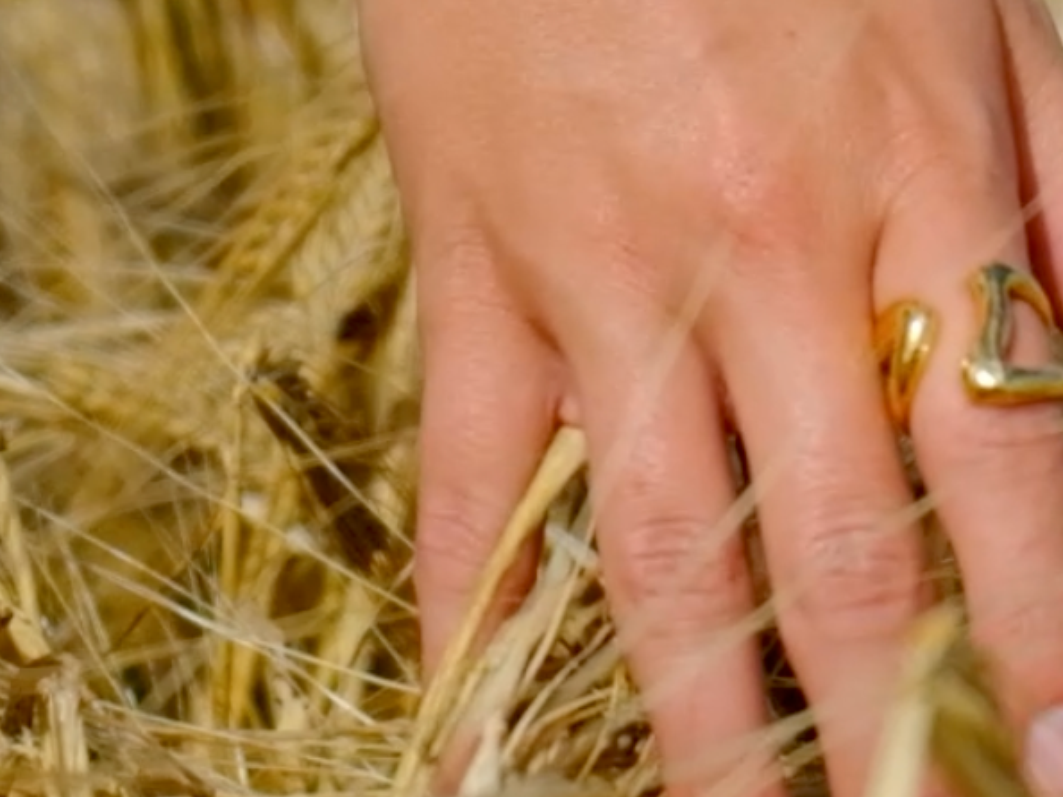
From the lens, the gold ring seen at (x=985, y=355) is about 0.539 meters away.
The picture puts point (x=641, y=498) at a depth of 0.551 meters.
The 3D distance between point (x=453, y=79) and the gold ring seen at (x=985, y=355) comes to 0.079 meters.
The camera depth at point (x=383, y=543) is 0.697 meters.
The range from the camera to point (x=453, y=79) is 0.567 meters.
